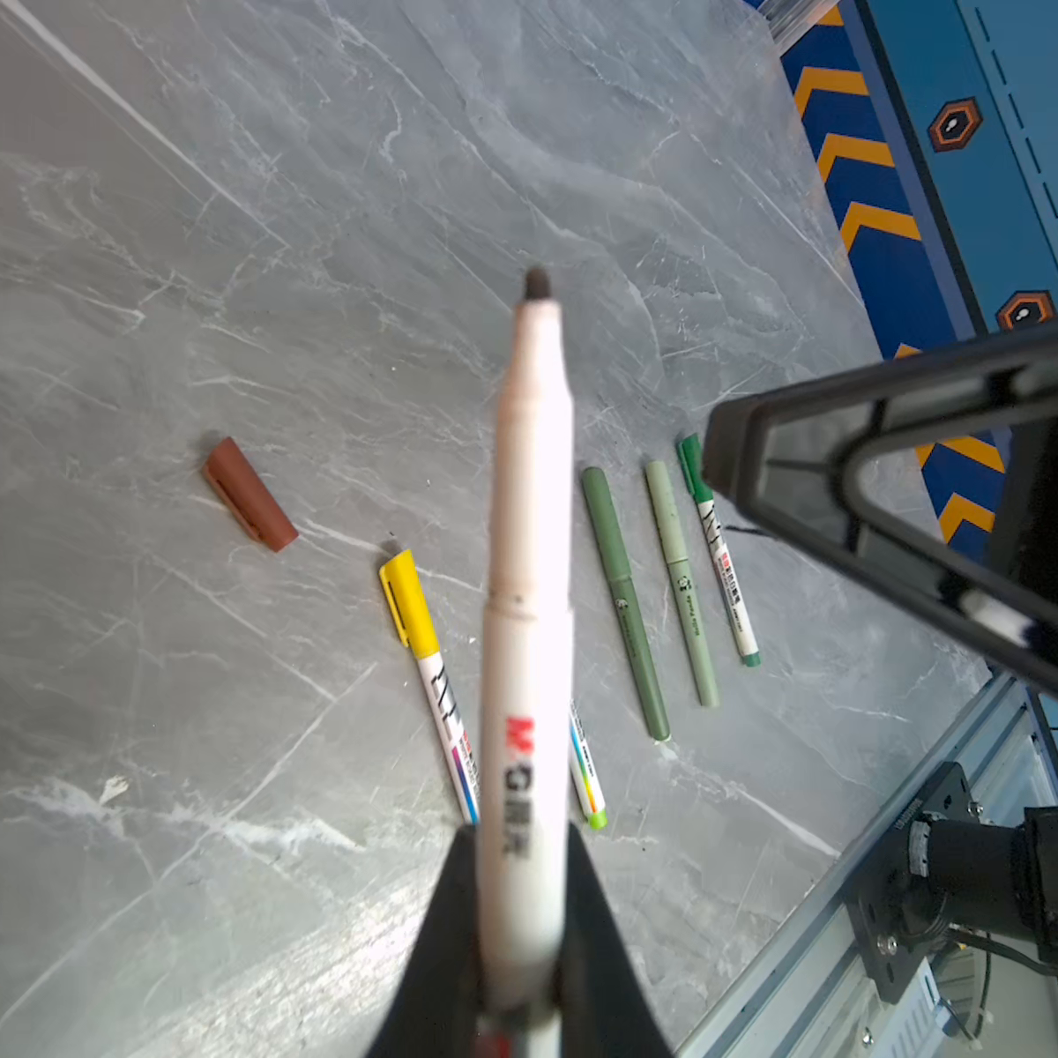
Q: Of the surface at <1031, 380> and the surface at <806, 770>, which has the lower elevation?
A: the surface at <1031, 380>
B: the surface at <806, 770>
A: B
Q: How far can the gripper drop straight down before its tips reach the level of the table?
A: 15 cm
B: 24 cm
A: A
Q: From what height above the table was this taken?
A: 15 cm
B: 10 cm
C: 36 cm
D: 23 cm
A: D
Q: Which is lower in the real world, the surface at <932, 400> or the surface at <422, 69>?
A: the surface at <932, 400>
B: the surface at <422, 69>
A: B
